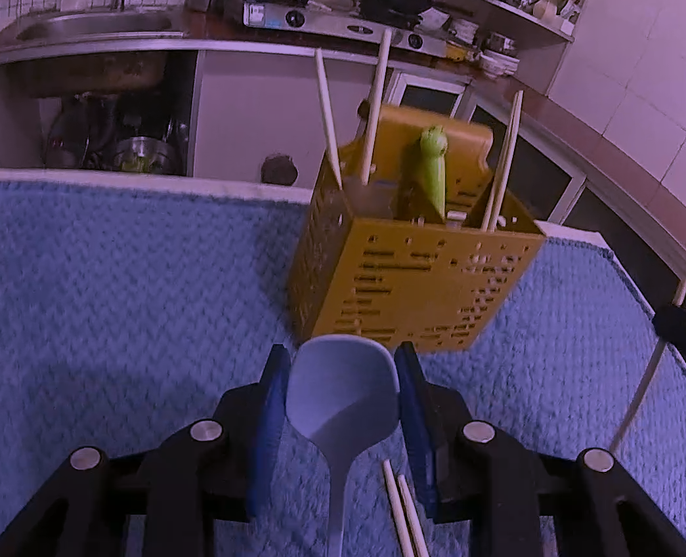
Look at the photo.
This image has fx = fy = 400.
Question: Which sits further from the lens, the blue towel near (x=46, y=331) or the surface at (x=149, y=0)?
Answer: the surface at (x=149, y=0)

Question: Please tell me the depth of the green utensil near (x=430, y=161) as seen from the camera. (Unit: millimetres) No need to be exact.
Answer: about 263 millimetres

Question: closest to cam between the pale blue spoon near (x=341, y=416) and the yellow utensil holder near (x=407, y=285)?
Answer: the pale blue spoon

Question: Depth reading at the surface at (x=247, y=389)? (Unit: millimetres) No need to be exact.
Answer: about 96 millimetres

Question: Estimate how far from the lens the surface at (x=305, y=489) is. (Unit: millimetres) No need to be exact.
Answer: about 224 millimetres

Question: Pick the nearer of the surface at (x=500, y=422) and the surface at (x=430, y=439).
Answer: the surface at (x=430, y=439)

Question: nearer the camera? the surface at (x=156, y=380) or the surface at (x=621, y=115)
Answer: the surface at (x=156, y=380)

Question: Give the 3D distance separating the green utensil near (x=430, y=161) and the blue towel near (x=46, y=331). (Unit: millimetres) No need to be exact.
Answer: about 301 millimetres

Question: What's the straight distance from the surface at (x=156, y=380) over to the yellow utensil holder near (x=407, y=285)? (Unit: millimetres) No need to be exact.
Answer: about 178 millimetres

